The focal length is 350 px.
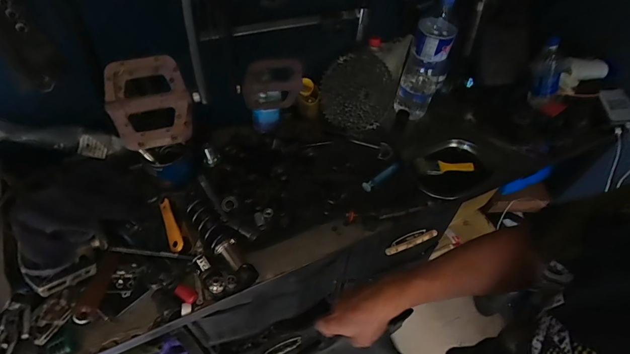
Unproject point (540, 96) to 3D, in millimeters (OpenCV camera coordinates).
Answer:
(576, -206, 881)

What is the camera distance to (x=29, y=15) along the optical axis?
1.806ft

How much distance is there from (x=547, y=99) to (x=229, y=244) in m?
0.85

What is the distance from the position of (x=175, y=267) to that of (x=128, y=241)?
93 mm

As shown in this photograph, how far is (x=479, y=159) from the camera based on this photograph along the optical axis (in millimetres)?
843

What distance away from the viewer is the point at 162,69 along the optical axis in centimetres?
43.8

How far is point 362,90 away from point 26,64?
64.8 centimetres

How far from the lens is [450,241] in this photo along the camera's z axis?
1.14 m

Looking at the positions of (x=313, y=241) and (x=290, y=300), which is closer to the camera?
(x=313, y=241)

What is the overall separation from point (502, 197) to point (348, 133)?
25.17 inches

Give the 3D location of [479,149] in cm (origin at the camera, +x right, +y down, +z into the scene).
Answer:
(40.7, -6.9, 85.5)

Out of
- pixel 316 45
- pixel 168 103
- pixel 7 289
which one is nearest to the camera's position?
pixel 168 103

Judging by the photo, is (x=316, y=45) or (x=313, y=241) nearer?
(x=313, y=241)

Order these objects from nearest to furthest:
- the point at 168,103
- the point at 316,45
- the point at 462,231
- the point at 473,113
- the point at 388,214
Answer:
the point at 168,103 → the point at 388,214 → the point at 316,45 → the point at 473,113 → the point at 462,231

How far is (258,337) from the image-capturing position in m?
0.83

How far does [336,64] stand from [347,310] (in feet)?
1.92

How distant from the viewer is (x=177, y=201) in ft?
2.39

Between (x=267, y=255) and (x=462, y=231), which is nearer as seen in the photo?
(x=267, y=255)

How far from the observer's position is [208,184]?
747mm

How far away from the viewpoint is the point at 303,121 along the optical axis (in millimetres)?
857

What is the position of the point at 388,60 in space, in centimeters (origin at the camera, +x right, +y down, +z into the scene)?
(20.6, -32.8, 97.2)

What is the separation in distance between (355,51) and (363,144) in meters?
0.23

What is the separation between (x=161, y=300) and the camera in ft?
1.87
